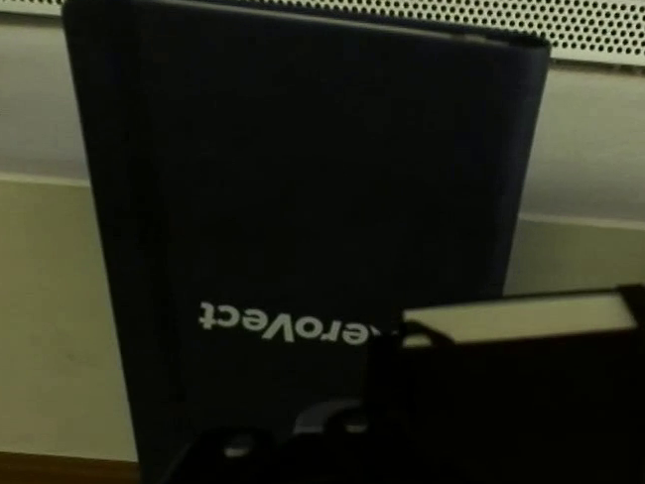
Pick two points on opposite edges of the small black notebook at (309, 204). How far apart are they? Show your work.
Actual size ≈ 14.6 cm
Endpoints: (102, 240), (525, 167)
Size in pixels = √((525 - 102)² + (240 - 167)²) = 429 px
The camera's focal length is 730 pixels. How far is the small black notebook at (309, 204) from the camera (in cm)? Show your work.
Depth = focal length × actual size / size in pixels = 730 × 14.6 / 429 = 24.8 cm
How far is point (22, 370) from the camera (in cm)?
30.8
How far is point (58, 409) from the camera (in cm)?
32.0
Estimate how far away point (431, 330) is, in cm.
15.6
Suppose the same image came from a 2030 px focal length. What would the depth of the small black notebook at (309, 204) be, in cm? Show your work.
Depth = focal length × actual size / size in pixels = 2030 × 14.6 / 429 = 69.1 cm
